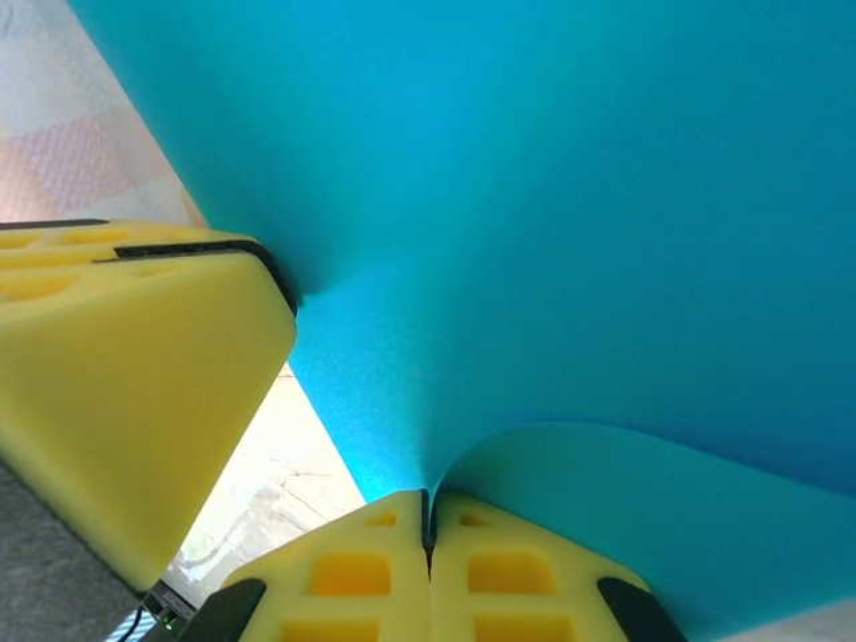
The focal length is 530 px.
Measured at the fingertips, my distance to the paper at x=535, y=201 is 6.3 centimetres.
